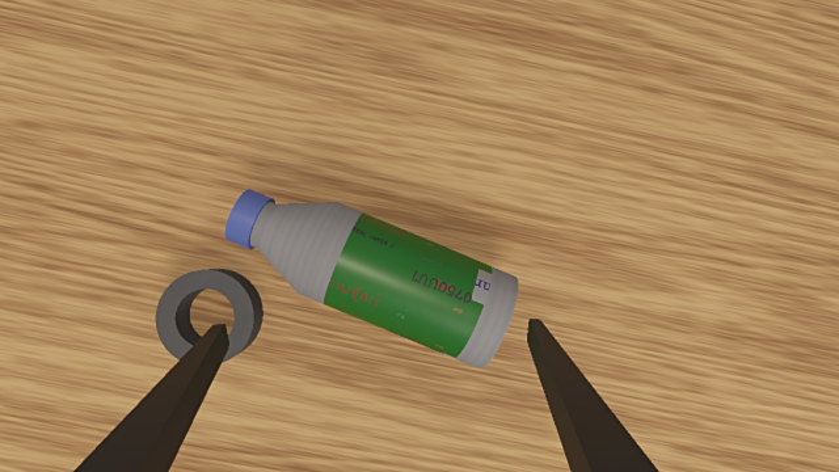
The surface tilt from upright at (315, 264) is 75°.
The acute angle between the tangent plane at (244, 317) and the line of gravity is 90°.
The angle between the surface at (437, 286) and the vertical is 76°.
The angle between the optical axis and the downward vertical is 3°.
